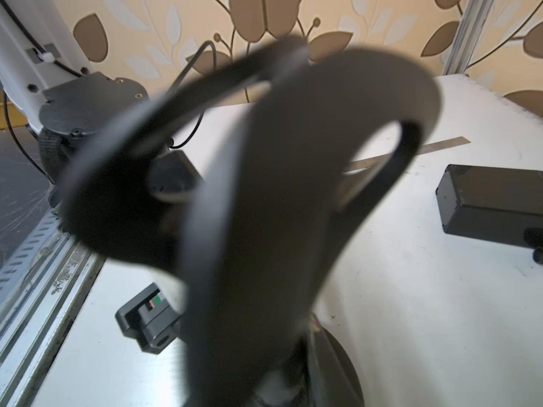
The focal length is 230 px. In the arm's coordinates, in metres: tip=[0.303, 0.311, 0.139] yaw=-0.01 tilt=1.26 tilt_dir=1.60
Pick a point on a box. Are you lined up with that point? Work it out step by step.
Box: pixel (507, 204)
Spot straight below the gripper: (286, 388)
Offset right in the image ~ 0.230 m
Offset up in the image ~ 0.129 m
Image right, in the arm's axes = (cos(yaw), sin(yaw)) = (cos(-0.01), sin(-0.01)) = (1.000, -0.010)
Image up, in the arm's axes = (-sin(yaw), cos(yaw)) = (0.010, 1.000)
Move = offset right * image right + offset up * image up = 0.230 * (1.000, -0.010) + 0.129 * (0.010, 1.000) = (0.231, 0.127) m
Target = tip + move = (0.303, 0.311) + (0.231, 0.127) = (0.534, 0.438) m
Distance to move = sqrt(0.231**2 + 0.127**2) = 0.264 m
Lined up (within 0.02 m)? 0.264 >= 0.02, so no
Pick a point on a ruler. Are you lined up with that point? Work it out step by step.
Ruler: pixel (444, 144)
Spot straight below the gripper: (286, 388)
Offset right in the image ~ 0.272 m
Offset up in the image ~ 0.295 m
Image right, in the arm's axes = (cos(yaw), sin(yaw)) = (cos(-0.01), sin(-0.01)) = (1.000, -0.010)
Image up, in the arm's axes = (-sin(yaw), cos(yaw)) = (0.010, 1.000)
Move = offset right * image right + offset up * image up = 0.272 * (1.000, -0.010) + 0.295 * (0.010, 1.000) = (0.275, 0.292) m
Target = tip + move = (0.303, 0.311) + (0.275, 0.292) = (0.578, 0.603) m
Distance to move = sqrt(0.275**2 + 0.292**2) = 0.401 m
Lined up (within 0.02 m)? 0.401 >= 0.02, so no
